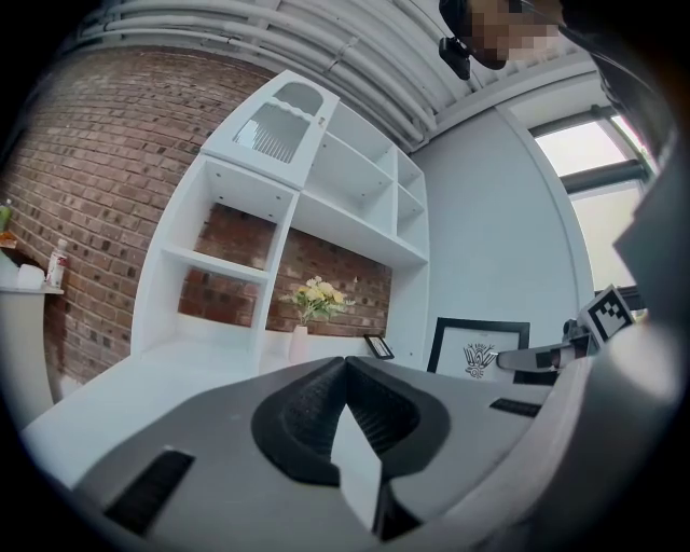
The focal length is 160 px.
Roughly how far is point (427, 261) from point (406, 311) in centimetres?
27.6

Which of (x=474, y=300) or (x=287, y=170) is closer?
(x=287, y=170)

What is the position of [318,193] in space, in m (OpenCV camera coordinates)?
(-0.120, -0.379, 0.715)

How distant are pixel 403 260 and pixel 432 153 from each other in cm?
126.3

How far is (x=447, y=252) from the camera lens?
37.57 inches

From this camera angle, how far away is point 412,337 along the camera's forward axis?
733 millimetres

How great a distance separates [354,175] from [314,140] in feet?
0.942

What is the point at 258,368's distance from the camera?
30.9 cm

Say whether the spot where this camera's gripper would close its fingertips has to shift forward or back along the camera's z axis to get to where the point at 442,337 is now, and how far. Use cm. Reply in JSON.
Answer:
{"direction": "forward", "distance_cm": 13.0}

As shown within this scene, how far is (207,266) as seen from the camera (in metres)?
0.353

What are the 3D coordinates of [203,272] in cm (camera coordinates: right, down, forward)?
(-52.1, -0.5, 49.0)

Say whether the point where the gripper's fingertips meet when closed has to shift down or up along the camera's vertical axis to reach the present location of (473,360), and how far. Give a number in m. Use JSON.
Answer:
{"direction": "down", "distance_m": 0.085}

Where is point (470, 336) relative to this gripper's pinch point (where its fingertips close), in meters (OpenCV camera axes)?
(0.194, 0.048, 0.101)

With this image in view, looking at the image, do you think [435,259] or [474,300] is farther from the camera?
[435,259]

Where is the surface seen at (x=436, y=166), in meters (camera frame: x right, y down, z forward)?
(0.810, -0.944, 1.163)

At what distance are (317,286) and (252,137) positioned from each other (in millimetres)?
508

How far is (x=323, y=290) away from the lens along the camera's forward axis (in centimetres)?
55.9

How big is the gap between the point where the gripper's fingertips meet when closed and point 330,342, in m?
0.612

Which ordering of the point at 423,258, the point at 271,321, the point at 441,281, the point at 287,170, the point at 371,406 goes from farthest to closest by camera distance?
the point at 441,281 → the point at 423,258 → the point at 271,321 → the point at 287,170 → the point at 371,406

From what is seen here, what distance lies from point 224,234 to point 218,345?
410 millimetres

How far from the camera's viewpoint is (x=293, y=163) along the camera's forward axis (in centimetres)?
39.5

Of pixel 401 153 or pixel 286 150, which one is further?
pixel 401 153

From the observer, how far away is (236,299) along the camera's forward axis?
0.553 m

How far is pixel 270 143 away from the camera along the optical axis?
36.5cm

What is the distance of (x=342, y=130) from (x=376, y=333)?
3.863 ft

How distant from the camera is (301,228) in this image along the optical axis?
636 millimetres

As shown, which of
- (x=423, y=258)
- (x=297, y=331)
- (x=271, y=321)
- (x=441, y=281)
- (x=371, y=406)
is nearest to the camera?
(x=371, y=406)
